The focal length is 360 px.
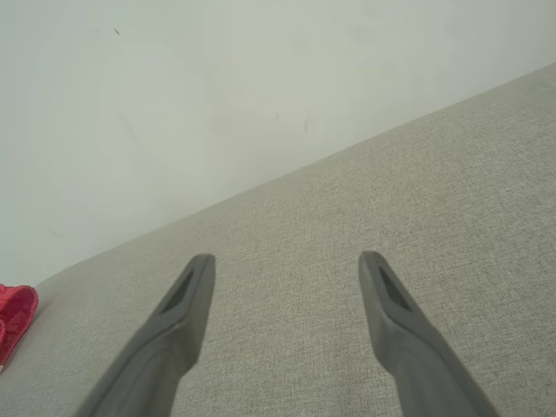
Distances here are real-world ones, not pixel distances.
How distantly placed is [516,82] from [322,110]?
26.7 centimetres

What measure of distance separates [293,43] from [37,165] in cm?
52.7

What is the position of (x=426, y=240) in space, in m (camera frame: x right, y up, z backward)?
(0.097, -0.021, -0.230)

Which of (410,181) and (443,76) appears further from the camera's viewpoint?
(443,76)

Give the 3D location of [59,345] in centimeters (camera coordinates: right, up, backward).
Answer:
(-22.1, -13.9, -36.9)

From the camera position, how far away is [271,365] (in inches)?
8.47

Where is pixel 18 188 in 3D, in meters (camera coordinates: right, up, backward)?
(-0.510, 0.040, -0.734)

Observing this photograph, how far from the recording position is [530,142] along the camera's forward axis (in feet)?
0.849

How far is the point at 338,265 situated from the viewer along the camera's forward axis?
25.2cm

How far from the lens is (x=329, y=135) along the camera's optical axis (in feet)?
1.909

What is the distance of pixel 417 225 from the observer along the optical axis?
0.246 m

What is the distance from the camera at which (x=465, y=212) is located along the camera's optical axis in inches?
9.18

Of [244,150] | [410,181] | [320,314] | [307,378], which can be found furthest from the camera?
[244,150]

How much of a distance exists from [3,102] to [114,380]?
2.468 ft

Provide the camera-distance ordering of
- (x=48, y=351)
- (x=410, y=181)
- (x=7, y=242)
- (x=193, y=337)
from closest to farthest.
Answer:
1. (x=193, y=337)
2. (x=410, y=181)
3. (x=48, y=351)
4. (x=7, y=242)

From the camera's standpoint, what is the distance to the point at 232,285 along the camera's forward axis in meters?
0.295

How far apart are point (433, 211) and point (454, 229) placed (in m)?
0.026

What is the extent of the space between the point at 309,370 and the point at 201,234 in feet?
0.807

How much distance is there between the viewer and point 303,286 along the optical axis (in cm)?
25.3

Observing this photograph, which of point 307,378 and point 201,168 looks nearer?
point 307,378

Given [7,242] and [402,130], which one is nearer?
[402,130]

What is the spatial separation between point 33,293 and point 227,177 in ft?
1.085

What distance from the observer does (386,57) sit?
510 mm
